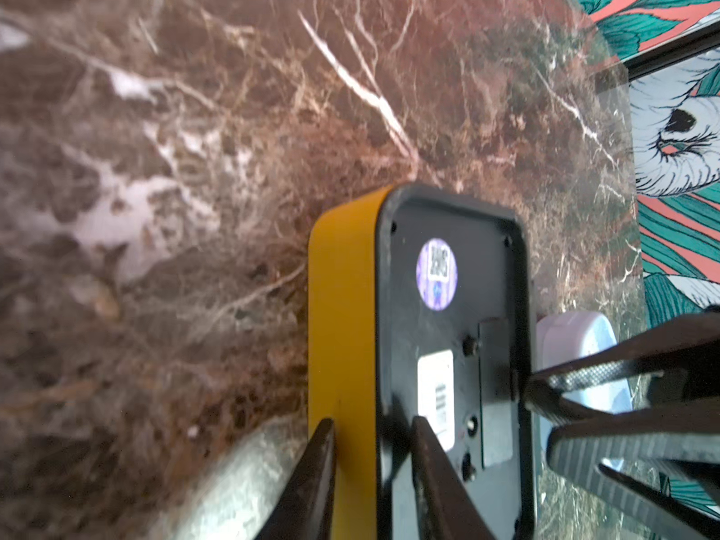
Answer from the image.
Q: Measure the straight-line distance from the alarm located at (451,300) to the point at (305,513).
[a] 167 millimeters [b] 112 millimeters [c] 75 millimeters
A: c
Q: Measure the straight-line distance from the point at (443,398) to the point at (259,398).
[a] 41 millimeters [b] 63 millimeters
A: b
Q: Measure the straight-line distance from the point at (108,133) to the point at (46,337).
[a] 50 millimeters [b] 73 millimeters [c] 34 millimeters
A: a
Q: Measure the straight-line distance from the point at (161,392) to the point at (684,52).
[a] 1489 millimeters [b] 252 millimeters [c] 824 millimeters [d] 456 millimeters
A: c
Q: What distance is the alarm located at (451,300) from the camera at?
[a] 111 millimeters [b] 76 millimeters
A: a
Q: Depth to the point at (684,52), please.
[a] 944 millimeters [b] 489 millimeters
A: b
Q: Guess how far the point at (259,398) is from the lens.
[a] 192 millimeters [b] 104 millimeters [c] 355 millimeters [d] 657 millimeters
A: b
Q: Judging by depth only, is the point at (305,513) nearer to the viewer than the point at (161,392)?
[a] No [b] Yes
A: b
